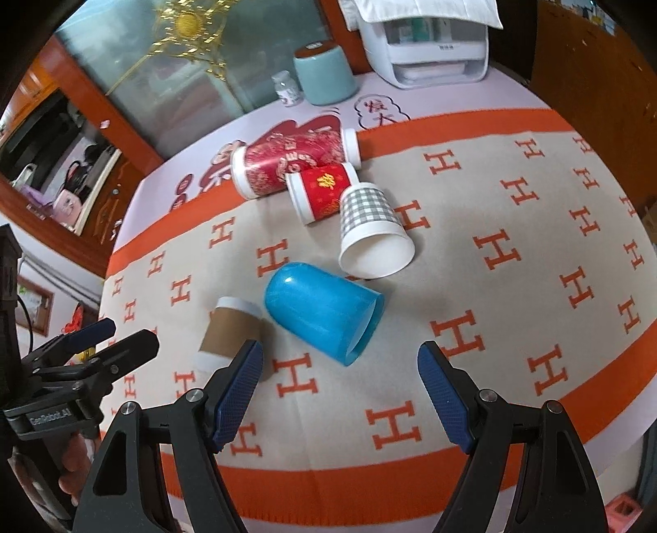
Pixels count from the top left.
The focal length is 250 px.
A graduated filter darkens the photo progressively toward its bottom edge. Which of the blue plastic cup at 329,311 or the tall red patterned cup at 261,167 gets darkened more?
the blue plastic cup

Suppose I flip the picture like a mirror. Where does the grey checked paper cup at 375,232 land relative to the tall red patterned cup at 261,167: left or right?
left

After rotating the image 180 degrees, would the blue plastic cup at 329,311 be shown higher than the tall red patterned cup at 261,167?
yes

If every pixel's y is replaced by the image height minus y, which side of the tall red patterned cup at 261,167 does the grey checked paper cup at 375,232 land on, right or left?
right

